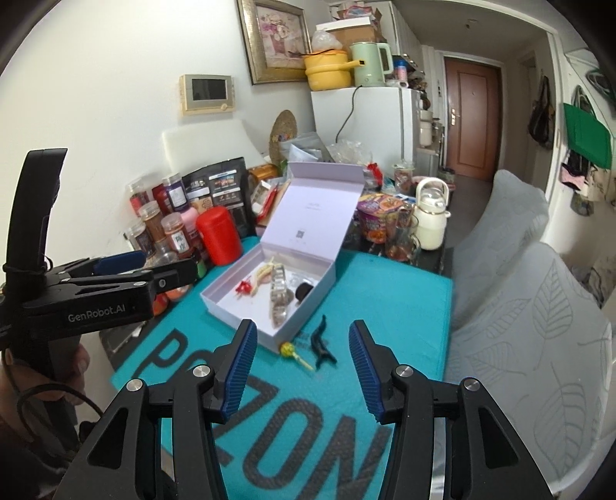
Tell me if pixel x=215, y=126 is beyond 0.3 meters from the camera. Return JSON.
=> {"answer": true}
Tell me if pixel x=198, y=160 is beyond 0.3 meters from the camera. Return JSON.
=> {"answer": true}
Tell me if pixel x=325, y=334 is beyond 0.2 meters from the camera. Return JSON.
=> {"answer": true}
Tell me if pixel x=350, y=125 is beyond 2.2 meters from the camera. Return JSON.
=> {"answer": false}
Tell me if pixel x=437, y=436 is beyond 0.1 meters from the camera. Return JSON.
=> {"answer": true}
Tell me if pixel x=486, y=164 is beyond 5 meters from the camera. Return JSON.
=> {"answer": false}
